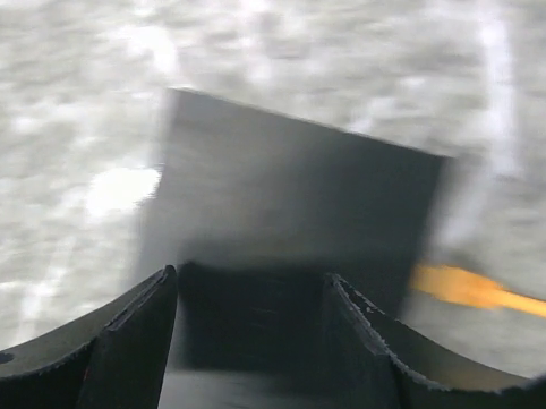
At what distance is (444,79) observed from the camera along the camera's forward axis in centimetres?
17.4

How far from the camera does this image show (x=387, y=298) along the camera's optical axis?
0.561 feet

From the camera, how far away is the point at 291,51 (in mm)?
177

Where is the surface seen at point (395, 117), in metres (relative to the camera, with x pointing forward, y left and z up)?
(0.176, -0.048, 0.034)

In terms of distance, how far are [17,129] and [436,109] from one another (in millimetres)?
169

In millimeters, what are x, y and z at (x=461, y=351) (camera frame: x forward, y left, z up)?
(177, -77, -60)

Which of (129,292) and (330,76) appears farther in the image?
(330,76)

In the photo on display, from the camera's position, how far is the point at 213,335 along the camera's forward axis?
0.172 metres

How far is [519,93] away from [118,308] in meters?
0.163

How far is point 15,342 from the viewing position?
0.608ft

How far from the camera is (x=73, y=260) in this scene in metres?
0.183

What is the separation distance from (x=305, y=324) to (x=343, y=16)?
12.0 cm

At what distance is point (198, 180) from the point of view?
172mm

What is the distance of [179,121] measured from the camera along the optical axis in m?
0.174

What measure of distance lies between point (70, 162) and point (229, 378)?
10.9 cm

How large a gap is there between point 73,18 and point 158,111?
5.1 centimetres

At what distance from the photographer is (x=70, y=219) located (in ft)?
0.599

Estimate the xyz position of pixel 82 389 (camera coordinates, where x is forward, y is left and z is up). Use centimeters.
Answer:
(7.4, 3.3, -3.2)

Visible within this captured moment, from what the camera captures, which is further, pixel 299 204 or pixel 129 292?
pixel 299 204

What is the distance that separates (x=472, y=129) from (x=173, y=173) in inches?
4.63

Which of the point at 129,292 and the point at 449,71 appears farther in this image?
the point at 449,71
